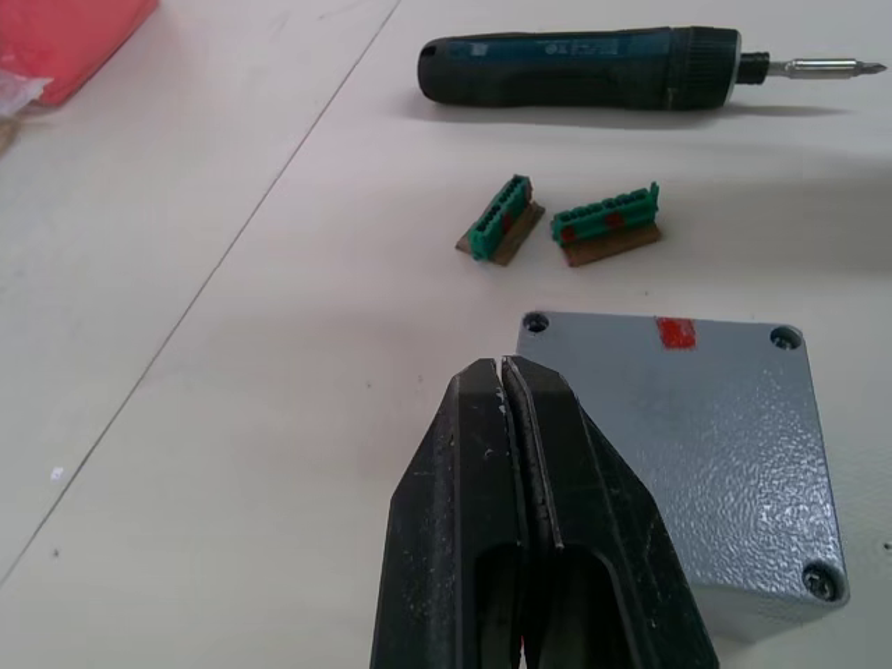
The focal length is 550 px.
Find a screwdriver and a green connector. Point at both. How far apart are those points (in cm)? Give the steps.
Screwdriver: pixel (655, 68), depth ≈ 27.3 cm
Green connector: pixel (633, 209), depth ≈ 23.7 cm
Difference in the image plane ≈ 8.3 cm
Depth difference = 27.3 - 23.7 = 3.6 cm
Straight-line distance = sqrt(difference in the image plane^2 + depth difference^2) = sqrt(8.3^2 + 3.6^2) = 9.0 cm
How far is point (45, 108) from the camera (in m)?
0.43
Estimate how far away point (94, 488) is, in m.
0.23
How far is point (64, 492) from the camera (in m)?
0.23
